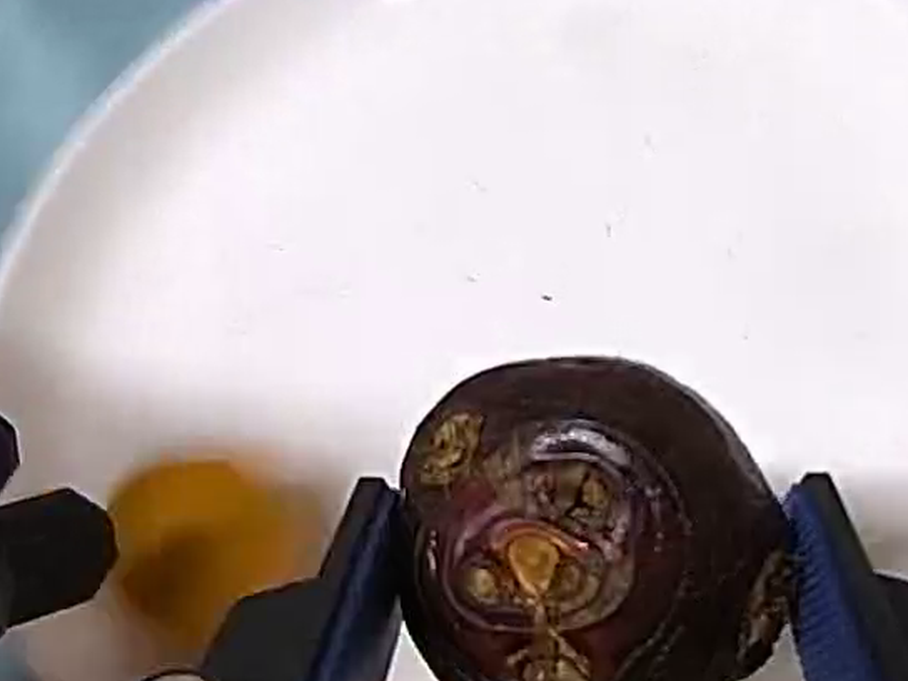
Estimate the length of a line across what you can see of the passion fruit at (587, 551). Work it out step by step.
Actual size ≈ 4.3 cm
Edge pixels: (412, 557), (794, 545)
Size in pixels = √((794 − 412)² + (557 − 545)²) = 382 px
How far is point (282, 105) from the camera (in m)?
0.283
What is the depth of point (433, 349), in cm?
22.6
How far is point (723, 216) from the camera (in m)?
0.230
